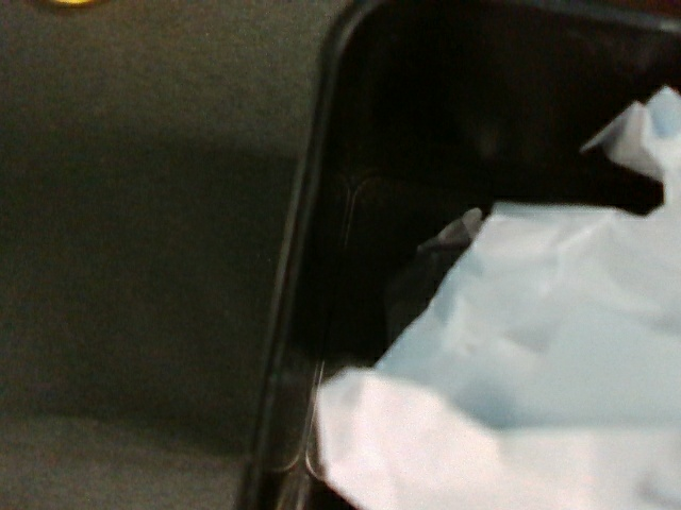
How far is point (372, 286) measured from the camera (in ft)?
0.617

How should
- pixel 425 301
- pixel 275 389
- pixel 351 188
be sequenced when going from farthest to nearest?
pixel 351 188
pixel 425 301
pixel 275 389

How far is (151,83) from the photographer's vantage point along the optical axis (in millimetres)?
190

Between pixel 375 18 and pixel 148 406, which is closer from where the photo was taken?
pixel 375 18

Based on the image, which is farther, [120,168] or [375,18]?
[120,168]

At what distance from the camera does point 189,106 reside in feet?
0.622

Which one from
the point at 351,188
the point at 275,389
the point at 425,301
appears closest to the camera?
the point at 275,389

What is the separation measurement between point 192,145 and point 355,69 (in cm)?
12.7

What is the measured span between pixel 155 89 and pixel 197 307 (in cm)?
6.5

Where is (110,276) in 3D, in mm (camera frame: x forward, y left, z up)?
(191, 68, -6)

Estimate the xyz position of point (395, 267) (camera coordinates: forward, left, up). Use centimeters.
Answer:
(18.8, -1.6, -0.3)

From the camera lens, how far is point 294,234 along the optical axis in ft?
0.198

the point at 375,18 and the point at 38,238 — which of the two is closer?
the point at 375,18

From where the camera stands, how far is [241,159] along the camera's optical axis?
190 millimetres

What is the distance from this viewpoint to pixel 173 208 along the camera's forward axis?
0.624ft

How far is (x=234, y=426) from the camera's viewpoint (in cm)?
19.1

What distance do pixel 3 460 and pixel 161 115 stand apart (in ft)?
0.368

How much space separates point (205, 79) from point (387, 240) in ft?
0.233

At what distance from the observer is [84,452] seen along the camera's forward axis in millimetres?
192

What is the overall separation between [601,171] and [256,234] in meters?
0.098

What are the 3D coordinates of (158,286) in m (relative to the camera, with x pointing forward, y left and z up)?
(0.191, 0.054, -0.009)

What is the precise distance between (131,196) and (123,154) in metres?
0.012

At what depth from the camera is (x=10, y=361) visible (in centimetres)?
19.2
